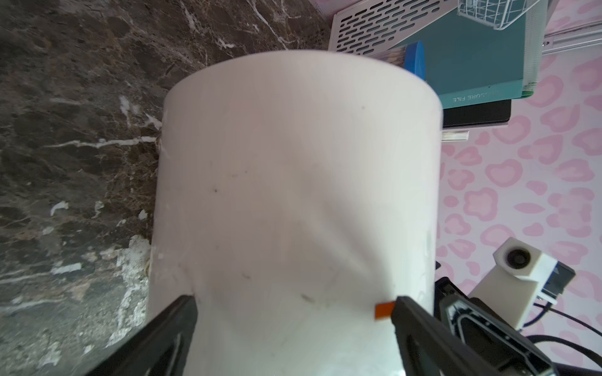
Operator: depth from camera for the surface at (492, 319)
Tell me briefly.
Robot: Maybe 18.1 centimetres.
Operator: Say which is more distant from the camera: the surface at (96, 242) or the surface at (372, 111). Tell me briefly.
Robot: Looks like the surface at (96, 242).
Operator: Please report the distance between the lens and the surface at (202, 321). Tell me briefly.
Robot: Looks like 9.4 centimetres.
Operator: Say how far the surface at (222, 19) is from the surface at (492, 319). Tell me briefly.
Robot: I get 42.5 centimetres.
